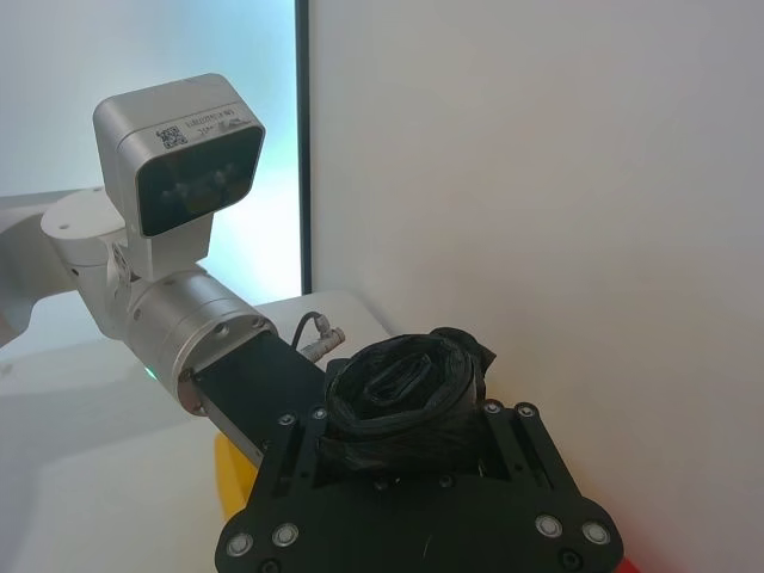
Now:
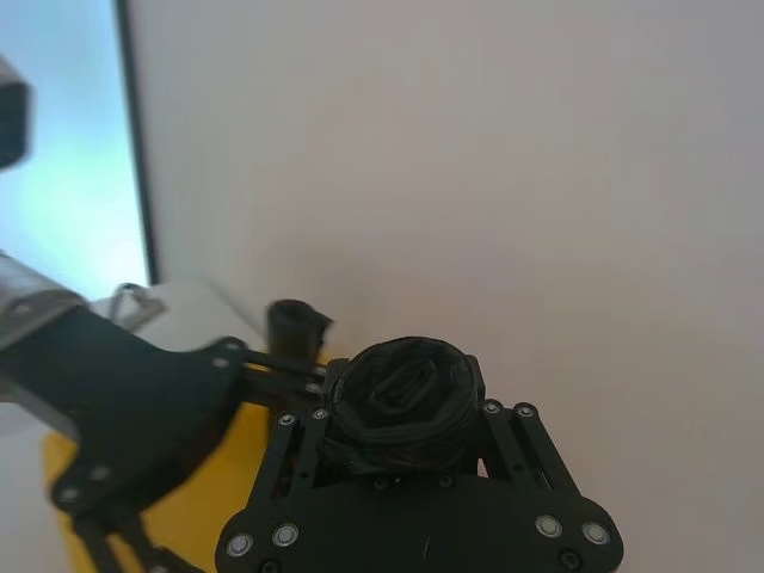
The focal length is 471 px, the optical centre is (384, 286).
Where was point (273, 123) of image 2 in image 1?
[440, 145]
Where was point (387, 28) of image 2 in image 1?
[582, 42]
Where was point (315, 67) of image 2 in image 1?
[492, 87]
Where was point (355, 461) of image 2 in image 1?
on the gripper
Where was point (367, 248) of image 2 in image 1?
[535, 280]
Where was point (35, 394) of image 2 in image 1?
[231, 418]
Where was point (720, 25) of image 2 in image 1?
out of view
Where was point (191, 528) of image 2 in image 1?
hidden
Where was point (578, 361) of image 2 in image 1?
out of view
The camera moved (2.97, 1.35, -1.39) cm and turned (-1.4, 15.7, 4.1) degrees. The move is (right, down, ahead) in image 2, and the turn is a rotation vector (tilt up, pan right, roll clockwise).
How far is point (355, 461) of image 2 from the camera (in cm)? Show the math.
Match in image 1: it moves with the camera, so can't triangulate
Estimated depth ~ 12.3 cm
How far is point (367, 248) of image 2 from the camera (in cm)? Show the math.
Match in image 1: (535, 280)
Lens distortion: small
With the camera's turn undone = (535, 280) rotated by (1.4, -15.7, -4.1) degrees = (400, 263)
Parallax in x = 400 - 367 = 33 px
Pixels from centre = 400 - 384 = 16 px
Depth = (focal length * move right - pixels from centre * move ahead) / parallax = (471 * 2.97 - 16 * (-1.39)) / 33 = (1398.87 - (-22.24)) / 33 = 1421.11 / 33 = 43.1 cm
